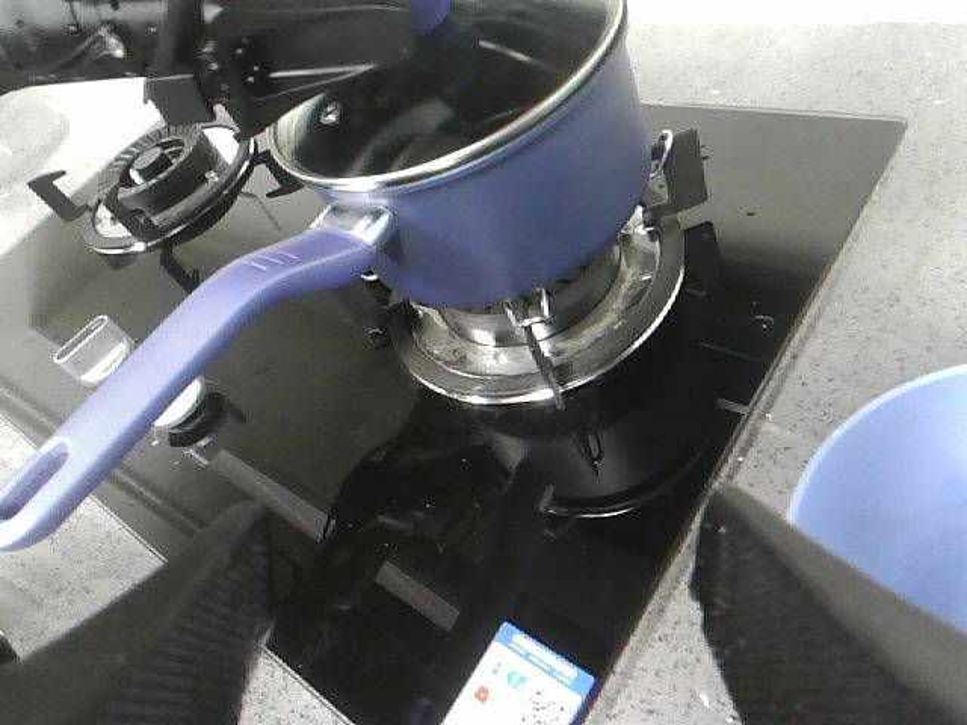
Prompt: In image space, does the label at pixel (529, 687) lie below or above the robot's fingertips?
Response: below

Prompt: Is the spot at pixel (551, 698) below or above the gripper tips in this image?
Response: below

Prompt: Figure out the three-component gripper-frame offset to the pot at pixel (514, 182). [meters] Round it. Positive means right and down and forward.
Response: [0.01, -0.03, 0.20]

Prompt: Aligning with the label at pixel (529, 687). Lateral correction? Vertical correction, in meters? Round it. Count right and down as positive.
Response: [0.02, 0.16]

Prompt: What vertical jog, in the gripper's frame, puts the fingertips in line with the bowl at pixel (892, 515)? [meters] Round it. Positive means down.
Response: 0.08

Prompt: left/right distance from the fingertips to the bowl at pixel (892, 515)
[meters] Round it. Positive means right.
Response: 0.14

